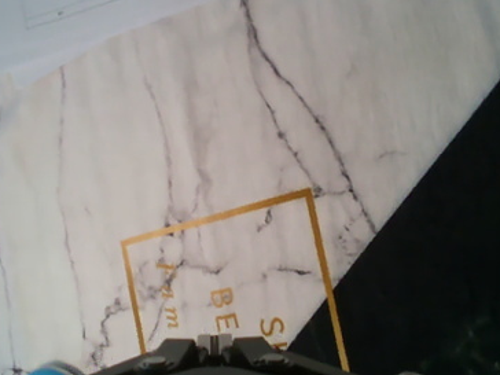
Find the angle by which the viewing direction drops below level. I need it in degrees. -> 61°
